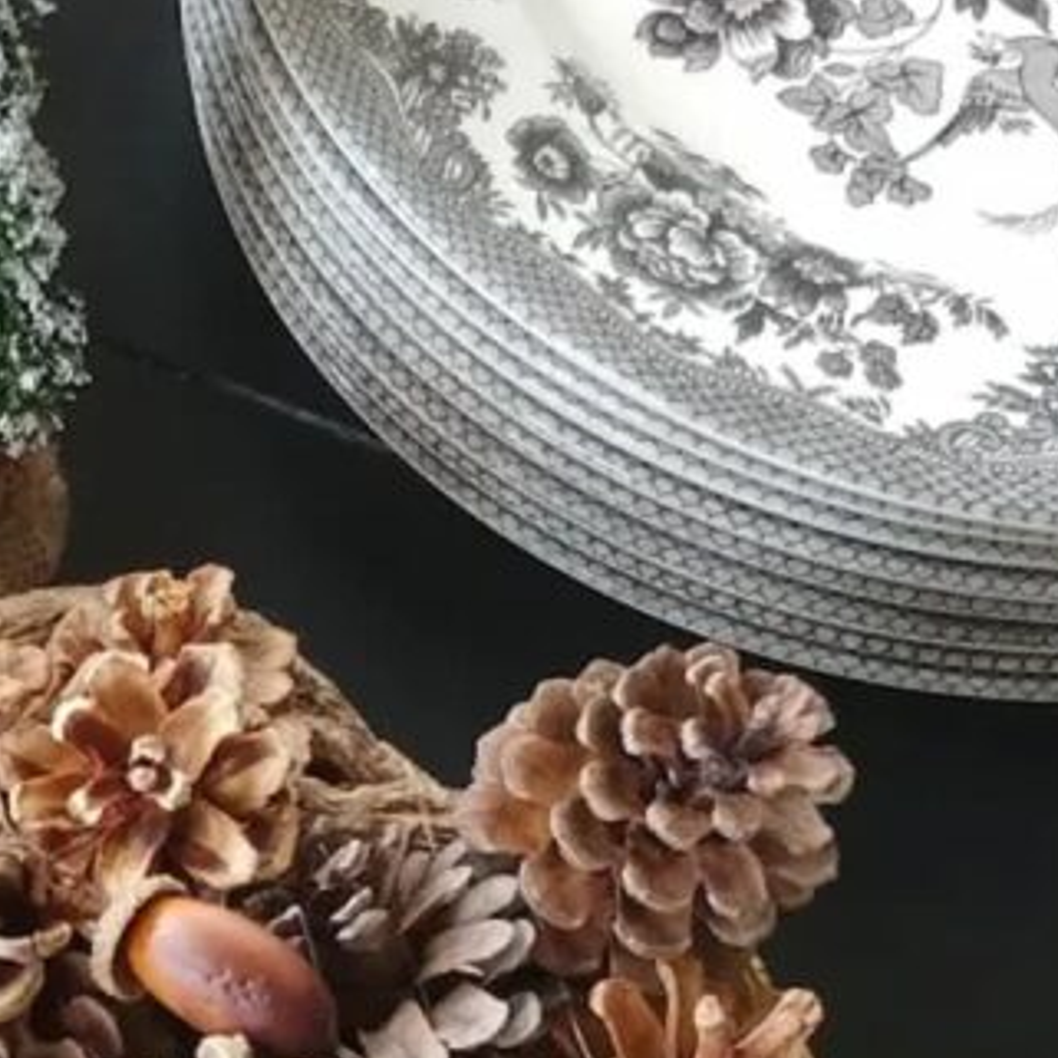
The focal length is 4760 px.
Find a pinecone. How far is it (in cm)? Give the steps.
Location: (660, 802)
Edges: (476, 842), (845, 766)
Size in the image = √((845 - 476)² + (842 - 766)²) = 377 px
True size ≈ 5.5 cm
Depth = focal length · true size / size in the image = 4760 · 5.5 / 377 = 69.4 cm
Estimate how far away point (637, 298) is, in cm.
82.1
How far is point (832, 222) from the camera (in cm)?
85.5
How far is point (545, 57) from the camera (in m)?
0.857
